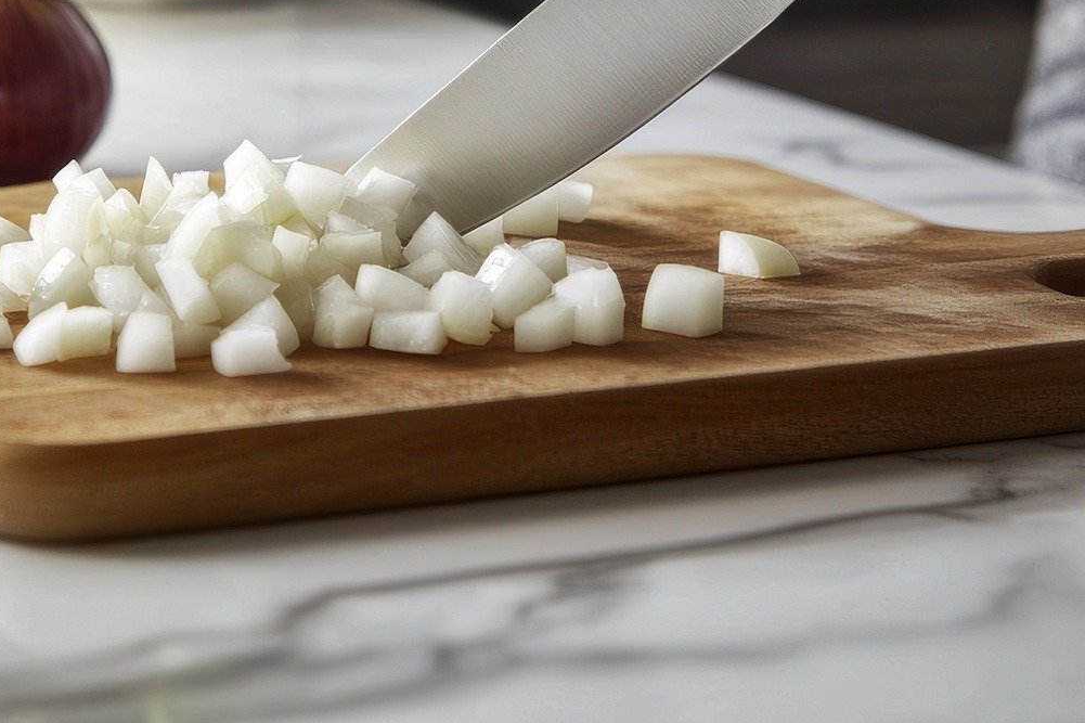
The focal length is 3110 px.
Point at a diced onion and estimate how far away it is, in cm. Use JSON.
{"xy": [683, 301], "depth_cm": 78.7}
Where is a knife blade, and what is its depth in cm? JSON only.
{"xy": [628, 20], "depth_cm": 84.2}
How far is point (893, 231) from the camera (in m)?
0.888
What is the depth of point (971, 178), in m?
1.045
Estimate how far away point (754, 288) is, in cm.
83.2
